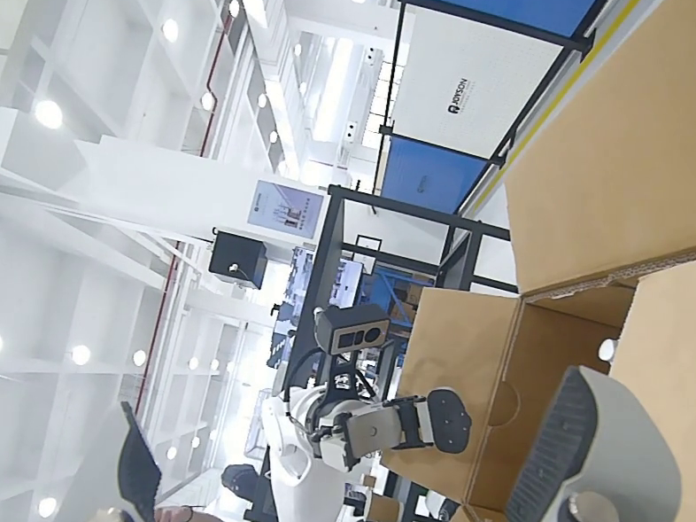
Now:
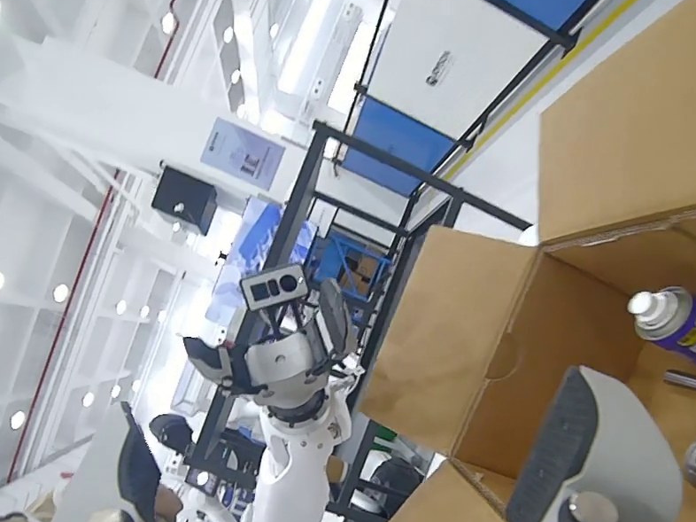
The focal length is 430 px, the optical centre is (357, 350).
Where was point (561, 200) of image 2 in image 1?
[529, 258]
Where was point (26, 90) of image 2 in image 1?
[91, 183]
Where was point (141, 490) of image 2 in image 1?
on the gripper
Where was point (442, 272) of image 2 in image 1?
[439, 327]
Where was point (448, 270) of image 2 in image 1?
[444, 325]
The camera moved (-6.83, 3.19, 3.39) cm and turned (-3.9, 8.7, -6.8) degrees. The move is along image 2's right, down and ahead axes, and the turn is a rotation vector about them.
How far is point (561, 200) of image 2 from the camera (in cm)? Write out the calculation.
In image 1: (529, 258)
Lens distortion: too large to triangulate
Depth by eye ≈ 36.3 cm
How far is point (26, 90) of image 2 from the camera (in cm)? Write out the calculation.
In image 1: (91, 183)
Lens distortion: too large to triangulate
Depth by eye ≈ 295.2 cm
